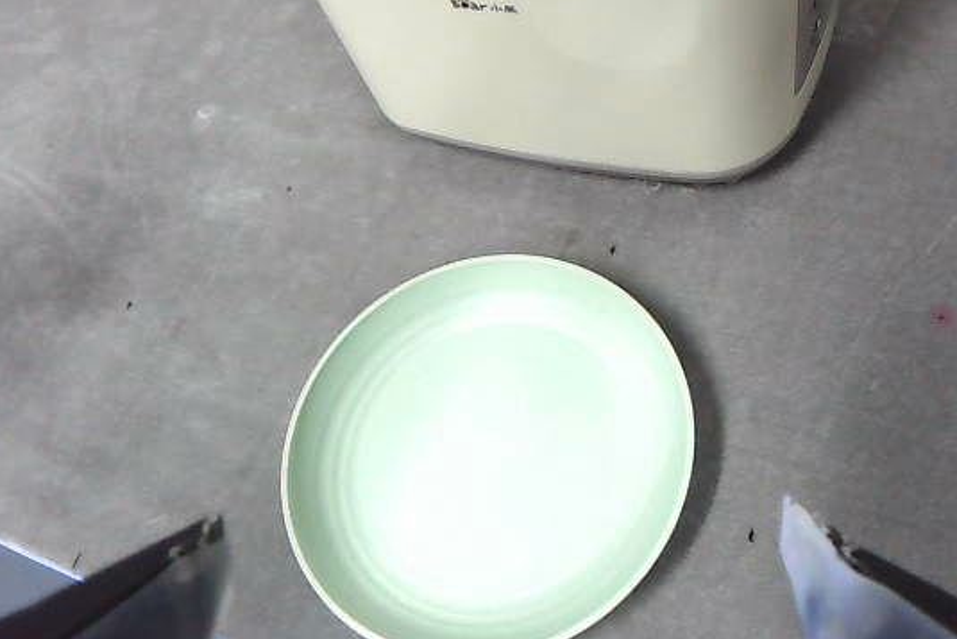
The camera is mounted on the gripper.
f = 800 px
The lateral offset of the plate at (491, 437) from the gripper fingertips is 1 centimeter left.
The distance from the fingertips to the toaster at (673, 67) is 27 centimeters.
